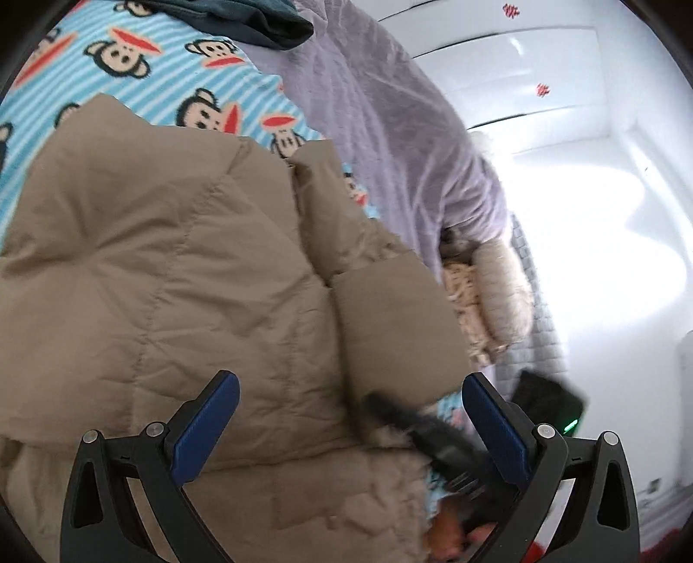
nearer item, pixel (396, 480) vs pixel (298, 497): Pixel (298, 497).
lilac cover pixel: (390, 129)
pixel (387, 253) depth estimate: 32.7cm.
